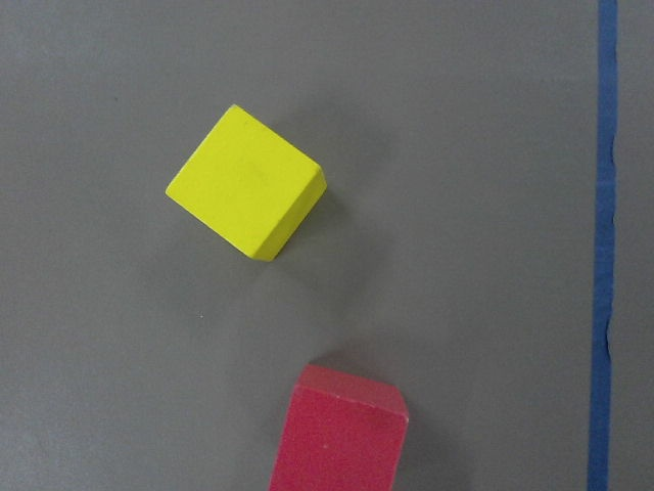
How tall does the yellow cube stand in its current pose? 5.0 cm
